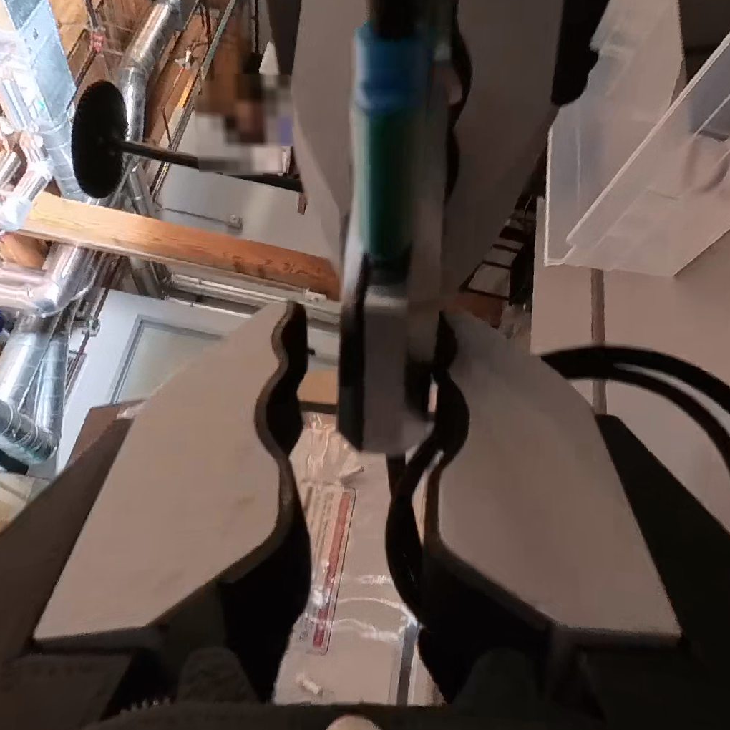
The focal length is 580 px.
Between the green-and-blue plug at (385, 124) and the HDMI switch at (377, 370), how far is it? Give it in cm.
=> Approximately 4.1 centimetres
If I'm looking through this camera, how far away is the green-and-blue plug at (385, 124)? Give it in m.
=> Approximately 0.080 metres
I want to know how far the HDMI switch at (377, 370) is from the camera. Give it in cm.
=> Approximately 10.2 centimetres
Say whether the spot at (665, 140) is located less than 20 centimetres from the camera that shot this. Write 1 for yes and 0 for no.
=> 0
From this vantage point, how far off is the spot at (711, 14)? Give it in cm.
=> Approximately 35.9 centimetres
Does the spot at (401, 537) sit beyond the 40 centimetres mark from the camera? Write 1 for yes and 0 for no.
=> 0
